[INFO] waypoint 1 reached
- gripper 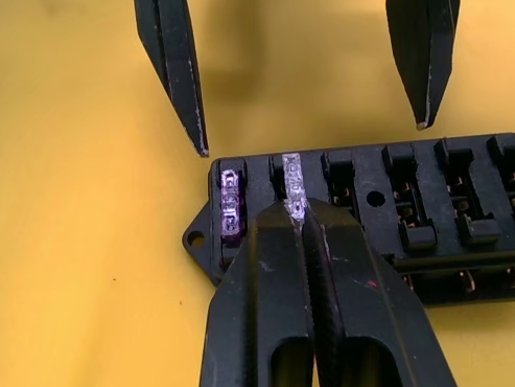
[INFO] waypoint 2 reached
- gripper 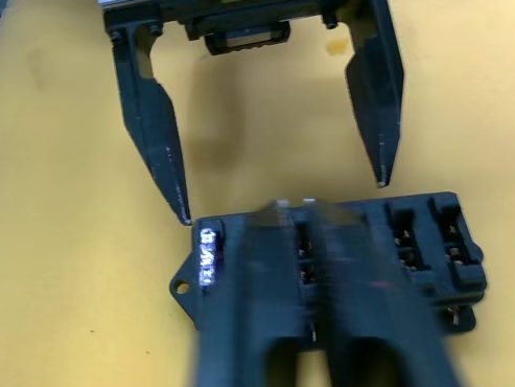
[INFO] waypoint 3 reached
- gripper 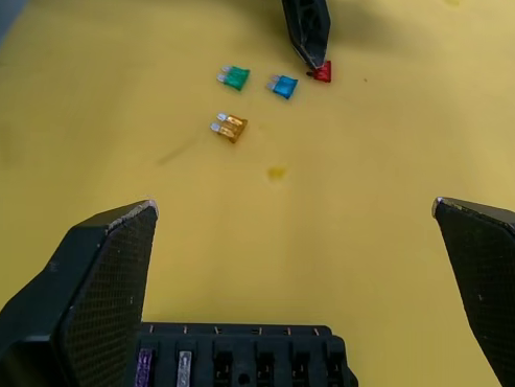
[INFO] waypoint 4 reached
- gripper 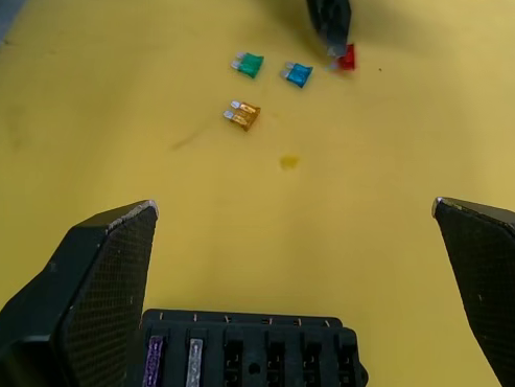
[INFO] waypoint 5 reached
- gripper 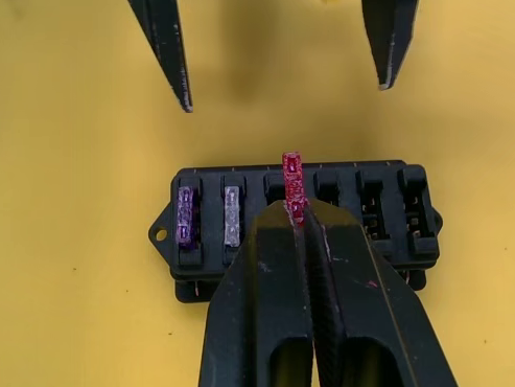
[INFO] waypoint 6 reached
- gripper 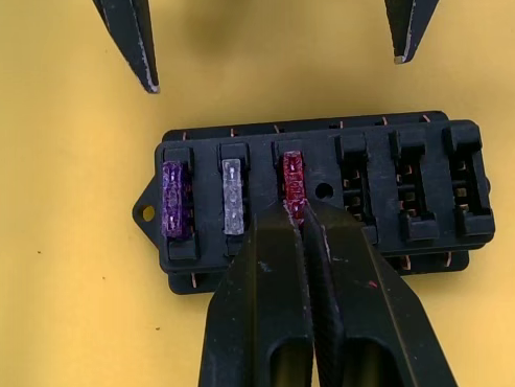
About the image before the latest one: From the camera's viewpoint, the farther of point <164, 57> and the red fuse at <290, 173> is point <164, 57>.
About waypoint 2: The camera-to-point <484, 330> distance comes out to 14.7 centimeters.
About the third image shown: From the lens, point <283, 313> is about 21.2 centimeters away.
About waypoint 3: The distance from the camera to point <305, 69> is 30.3 centimeters.
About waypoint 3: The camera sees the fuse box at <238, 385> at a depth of 16.7 centimeters.
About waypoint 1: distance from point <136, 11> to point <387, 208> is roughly 9.5 centimeters
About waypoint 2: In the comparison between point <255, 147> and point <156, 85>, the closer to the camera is point <156, 85>.
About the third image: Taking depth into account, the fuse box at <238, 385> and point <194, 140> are 14.2 centimeters apart.
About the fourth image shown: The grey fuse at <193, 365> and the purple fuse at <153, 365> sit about 1.5 centimeters from each other.
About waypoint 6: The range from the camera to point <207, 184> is 11.2 centimeters.
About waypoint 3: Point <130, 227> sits 8.4 centimeters from the camera.
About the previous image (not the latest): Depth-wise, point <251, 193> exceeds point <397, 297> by 7.6 centimeters.
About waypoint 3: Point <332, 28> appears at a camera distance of 33.4 centimeters.
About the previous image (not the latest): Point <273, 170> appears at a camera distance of 14.4 centimeters.
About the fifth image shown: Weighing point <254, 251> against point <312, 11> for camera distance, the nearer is point <254, 251>.
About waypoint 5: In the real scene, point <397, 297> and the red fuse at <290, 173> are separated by 4.8 centimeters, point to point.
